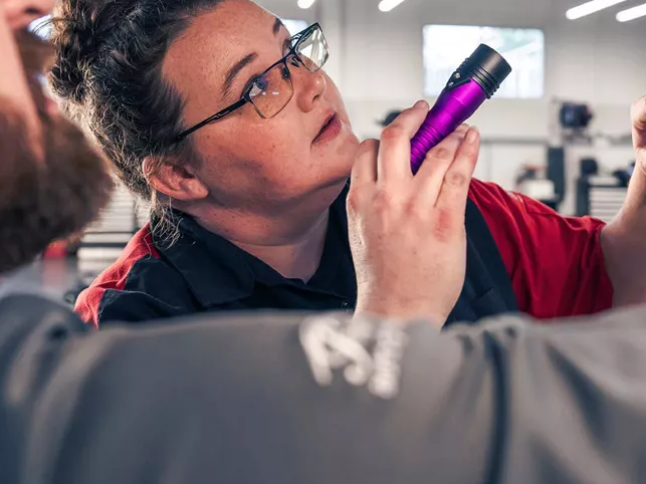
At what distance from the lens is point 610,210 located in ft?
20.6

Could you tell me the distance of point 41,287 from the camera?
15.9 feet

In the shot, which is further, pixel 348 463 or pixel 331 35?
pixel 331 35

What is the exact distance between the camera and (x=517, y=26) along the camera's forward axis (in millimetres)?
7188

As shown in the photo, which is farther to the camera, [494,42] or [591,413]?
[494,42]

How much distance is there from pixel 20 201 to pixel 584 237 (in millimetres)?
863

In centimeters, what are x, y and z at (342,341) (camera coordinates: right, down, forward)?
(1, 4, 36)

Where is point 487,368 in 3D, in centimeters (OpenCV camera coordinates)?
(7, 6, 35)

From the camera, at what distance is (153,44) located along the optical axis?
99 centimetres

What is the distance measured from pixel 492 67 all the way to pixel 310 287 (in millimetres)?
354

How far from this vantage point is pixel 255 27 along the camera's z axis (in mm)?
985

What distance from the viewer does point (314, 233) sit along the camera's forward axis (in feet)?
3.46

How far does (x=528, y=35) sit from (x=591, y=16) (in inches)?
24.9

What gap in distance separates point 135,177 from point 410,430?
0.87 metres

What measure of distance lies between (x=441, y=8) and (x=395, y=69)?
27.2 inches

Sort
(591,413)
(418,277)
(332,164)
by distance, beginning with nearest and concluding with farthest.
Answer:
1. (591,413)
2. (418,277)
3. (332,164)

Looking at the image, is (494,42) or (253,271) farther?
(494,42)

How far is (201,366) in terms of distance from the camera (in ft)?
1.15

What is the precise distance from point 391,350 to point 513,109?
281 inches

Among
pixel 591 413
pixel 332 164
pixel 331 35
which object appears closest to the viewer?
pixel 591 413

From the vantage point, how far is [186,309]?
3.04 ft

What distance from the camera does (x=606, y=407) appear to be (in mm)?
327

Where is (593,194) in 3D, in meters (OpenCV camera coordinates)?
(2.21, -0.39, 6.38)
